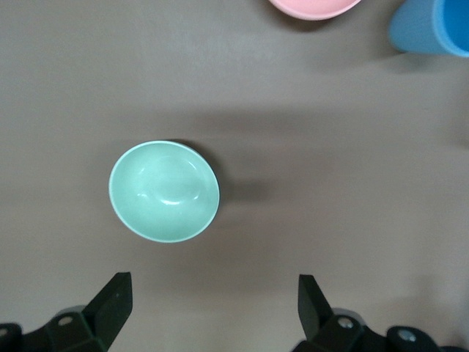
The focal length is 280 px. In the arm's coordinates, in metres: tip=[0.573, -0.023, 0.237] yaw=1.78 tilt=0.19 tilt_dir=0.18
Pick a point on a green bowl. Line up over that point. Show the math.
Green bowl: pixel (163, 186)
Spot straight below the gripper: (227, 168)
Error right in the picture: about -0.088 m
Error up in the picture: about -0.022 m
Picture right, in the arm's axes = (cos(yaw), sin(yaw)) = (cos(1.78), sin(1.78)) = (-0.208, 0.978)
Picture up, in the arm's axes = (-sin(yaw), cos(yaw)) = (-0.978, -0.208)
Move = error right * picture right + error up * picture up = -0.088 * (-0.208, 0.978) + (-0.022) * (-0.978, -0.208) = (0.040, -0.081) m
Goal = tip + move = (0.573, -0.023) + (0.040, -0.081) = (0.613, -0.104) m
Length of the move = sqrt(0.040^2 + (-0.081)^2) = 0.090 m
Lined up to begin with (within 0.02 m)? 0.090 >= 0.02, so no
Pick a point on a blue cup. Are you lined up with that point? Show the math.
Blue cup: pixel (426, 26)
Spot straight below the gripper: (227, 168)
Error right in the picture: about 0.189 m
Error up in the picture: about 0.159 m
Picture right, in the arm's axes = (cos(yaw), sin(yaw)) = (cos(1.78), sin(1.78)) = (-0.208, 0.978)
Picture up, in the arm's axes = (-sin(yaw), cos(yaw)) = (-0.978, -0.208)
Move = error right * picture right + error up * picture up = 0.189 * (-0.208, 0.978) + 0.159 * (-0.978, -0.208) = (-0.195, 0.152) m
Goal = tip + move = (0.573, -0.023) + (-0.195, 0.152) = (0.378, 0.129) m
Length of the move = sqrt((-0.195)^2 + 0.152^2) = 0.247 m
Lined up (within 0.02 m)? 0.247 >= 0.02, so no
